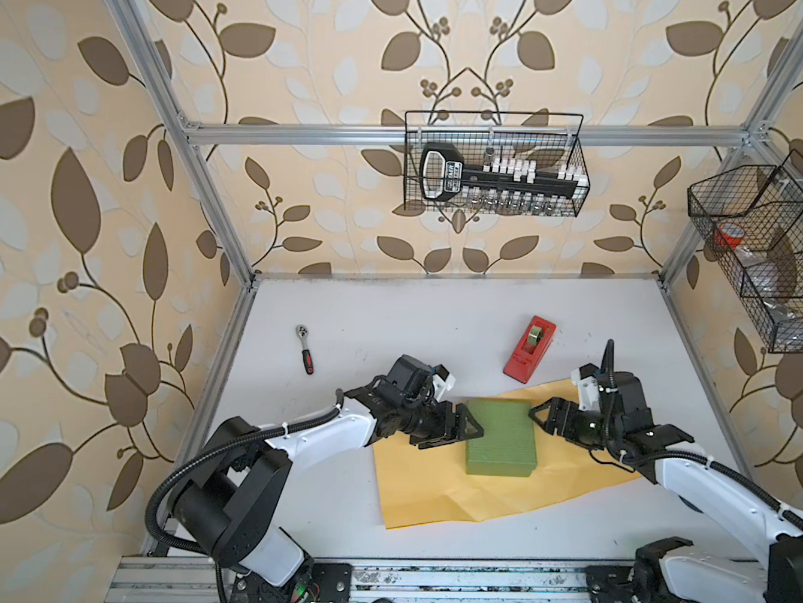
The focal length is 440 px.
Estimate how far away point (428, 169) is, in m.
0.87
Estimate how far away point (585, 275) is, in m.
1.26
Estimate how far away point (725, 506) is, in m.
0.50
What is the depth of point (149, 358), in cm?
87.4
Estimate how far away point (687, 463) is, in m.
0.57
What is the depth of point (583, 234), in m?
1.15
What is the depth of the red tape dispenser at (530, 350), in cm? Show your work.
Endpoints: (514, 381), (545, 318)
Actual size ≈ 16.7 cm
Size in the image = sqrt((545 - 514)^2 + (381 - 318)^2) = 70 px
Distance = focal length * actual size / size in the image = 440 * 16.7 / 70 = 105.0 cm
